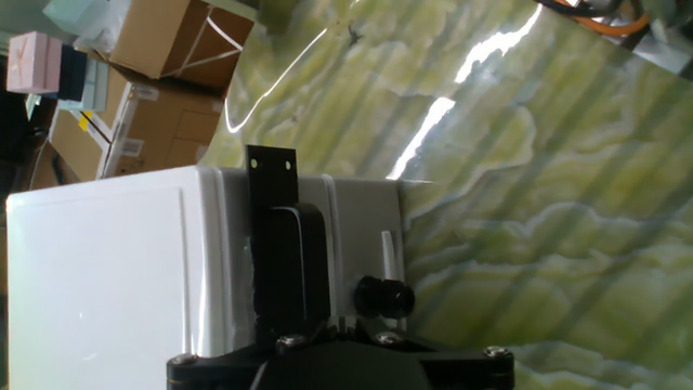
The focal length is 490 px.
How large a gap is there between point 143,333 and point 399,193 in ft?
0.72

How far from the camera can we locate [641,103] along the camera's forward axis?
31.0 centimetres

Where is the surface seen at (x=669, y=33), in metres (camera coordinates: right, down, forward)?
(0.181, -0.089, 0.278)

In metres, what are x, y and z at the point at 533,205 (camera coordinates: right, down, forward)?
(0.129, 0.010, 0.346)

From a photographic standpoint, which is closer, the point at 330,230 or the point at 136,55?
the point at 330,230

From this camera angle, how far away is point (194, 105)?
163.8cm

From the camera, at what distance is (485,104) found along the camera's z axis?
36.8cm

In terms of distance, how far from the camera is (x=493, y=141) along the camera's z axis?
14.33 inches

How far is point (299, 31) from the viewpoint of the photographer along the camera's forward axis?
1.536 ft

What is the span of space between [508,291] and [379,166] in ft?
0.48

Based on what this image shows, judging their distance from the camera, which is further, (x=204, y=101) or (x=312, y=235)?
(x=204, y=101)

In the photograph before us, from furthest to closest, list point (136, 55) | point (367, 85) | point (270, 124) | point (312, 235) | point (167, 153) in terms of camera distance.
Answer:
point (167, 153) > point (136, 55) > point (270, 124) > point (367, 85) > point (312, 235)

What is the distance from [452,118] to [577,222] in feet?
0.39

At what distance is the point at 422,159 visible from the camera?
39.7 centimetres

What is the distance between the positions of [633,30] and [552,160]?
0.09m

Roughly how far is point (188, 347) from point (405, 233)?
0.21 meters

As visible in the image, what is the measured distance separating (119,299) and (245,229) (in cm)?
9.1

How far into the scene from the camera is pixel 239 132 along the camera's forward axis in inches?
20.50

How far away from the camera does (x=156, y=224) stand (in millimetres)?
265

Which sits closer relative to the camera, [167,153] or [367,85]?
[367,85]

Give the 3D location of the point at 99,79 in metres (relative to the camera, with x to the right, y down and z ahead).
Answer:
(-0.773, -0.342, 1.516)

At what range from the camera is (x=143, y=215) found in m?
0.27

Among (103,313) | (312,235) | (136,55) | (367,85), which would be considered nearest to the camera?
(312,235)
